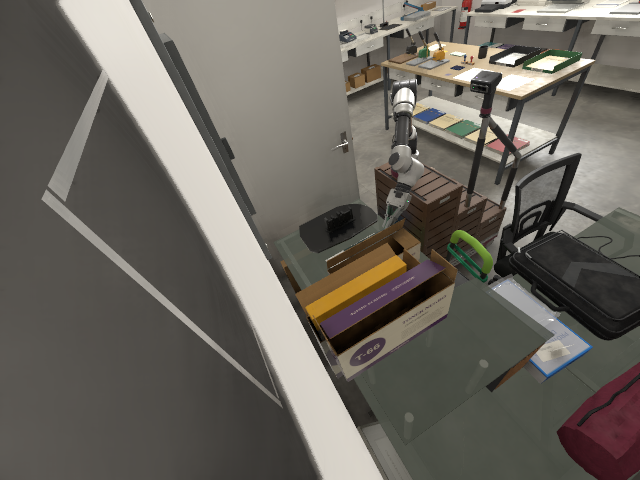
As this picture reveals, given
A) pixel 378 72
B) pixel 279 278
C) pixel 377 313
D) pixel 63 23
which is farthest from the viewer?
pixel 378 72

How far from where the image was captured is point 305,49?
4.837ft

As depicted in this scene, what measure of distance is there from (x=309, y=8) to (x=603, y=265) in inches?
68.00

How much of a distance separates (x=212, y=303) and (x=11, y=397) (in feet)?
1.280

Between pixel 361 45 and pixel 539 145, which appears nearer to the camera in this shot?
pixel 539 145

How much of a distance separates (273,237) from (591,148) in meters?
3.310

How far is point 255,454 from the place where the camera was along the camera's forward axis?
1.128ft

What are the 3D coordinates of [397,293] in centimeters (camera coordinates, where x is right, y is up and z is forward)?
(21.1, -14.6, 76.4)

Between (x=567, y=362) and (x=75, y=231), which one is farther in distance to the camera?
(x=567, y=362)

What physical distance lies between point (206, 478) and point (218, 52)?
5.298 ft

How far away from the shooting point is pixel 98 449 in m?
0.147

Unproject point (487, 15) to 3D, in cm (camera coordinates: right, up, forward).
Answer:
(232.7, 311.9, 389.5)

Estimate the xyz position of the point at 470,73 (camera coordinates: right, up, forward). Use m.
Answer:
(1.413, 1.563, 2.632)

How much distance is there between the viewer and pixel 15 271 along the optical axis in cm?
15.3

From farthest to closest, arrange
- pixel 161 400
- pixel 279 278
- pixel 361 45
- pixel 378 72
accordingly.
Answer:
pixel 378 72
pixel 361 45
pixel 279 278
pixel 161 400

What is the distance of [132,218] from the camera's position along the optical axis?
0.348m

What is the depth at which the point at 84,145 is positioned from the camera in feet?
1.053

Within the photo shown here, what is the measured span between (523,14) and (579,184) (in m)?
2.553

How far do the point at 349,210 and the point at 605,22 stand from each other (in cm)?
376.4

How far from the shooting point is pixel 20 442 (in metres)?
0.115

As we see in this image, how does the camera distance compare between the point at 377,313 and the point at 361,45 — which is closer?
the point at 377,313

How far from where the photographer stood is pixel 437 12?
453.1 centimetres

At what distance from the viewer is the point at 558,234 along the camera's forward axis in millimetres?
1279
